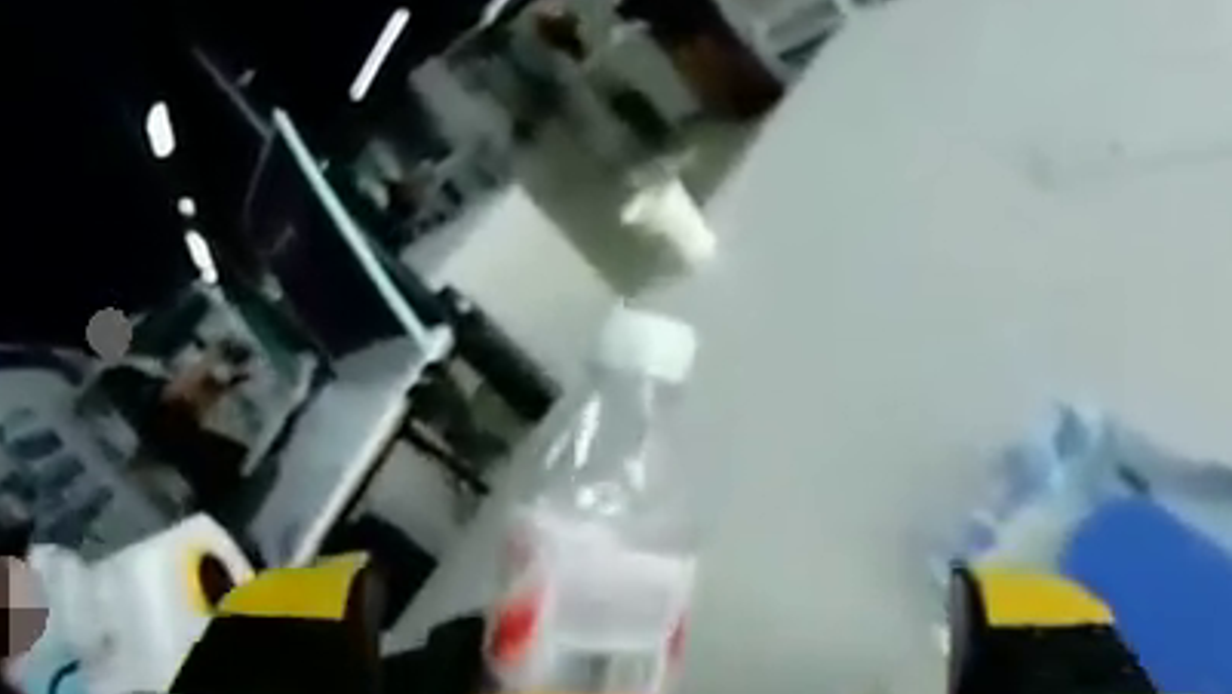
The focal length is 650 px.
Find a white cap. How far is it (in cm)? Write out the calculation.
Location: (640, 342)
Edges: (600, 331), (693, 356)
Apparent size = √((693 - 600)² + (356 - 331)²) = 96 px
Physical size ≈ 2.7 cm
Distance from the camera = focal length · physical size / apparent size = 650 · 2.7 / 96 = 18.3 cm
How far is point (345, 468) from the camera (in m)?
0.479
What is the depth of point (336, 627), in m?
0.077
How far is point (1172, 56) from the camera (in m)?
0.377
